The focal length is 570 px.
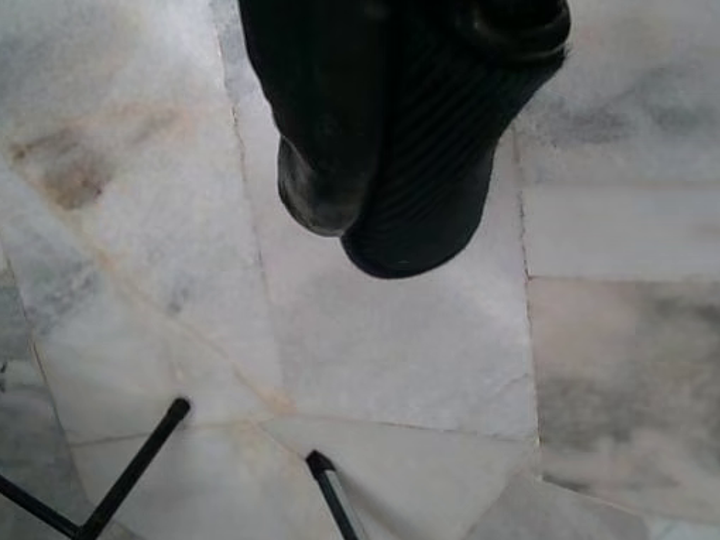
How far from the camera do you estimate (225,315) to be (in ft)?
2.259

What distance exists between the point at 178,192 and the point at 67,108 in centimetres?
16.6

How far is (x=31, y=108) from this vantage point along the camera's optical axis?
665 mm

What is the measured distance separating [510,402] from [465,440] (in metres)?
0.080

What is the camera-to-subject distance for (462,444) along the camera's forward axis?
0.713m

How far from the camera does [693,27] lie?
0.656 metres

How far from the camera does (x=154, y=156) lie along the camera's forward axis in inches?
26.06

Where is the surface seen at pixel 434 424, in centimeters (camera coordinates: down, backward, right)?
(18.2, -68.4, 8.8)

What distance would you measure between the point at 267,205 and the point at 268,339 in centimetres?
16.1

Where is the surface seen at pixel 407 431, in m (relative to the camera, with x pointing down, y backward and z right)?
(0.199, -0.713, 0.059)

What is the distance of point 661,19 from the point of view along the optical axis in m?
0.656

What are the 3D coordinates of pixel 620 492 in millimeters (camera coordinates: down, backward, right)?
(261, -678, 306)

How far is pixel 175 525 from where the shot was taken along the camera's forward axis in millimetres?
779

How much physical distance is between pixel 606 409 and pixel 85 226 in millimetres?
650

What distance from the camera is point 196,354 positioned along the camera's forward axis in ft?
2.292

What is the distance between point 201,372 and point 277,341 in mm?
102

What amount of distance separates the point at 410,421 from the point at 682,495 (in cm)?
32.8

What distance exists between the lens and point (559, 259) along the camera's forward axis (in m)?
0.659
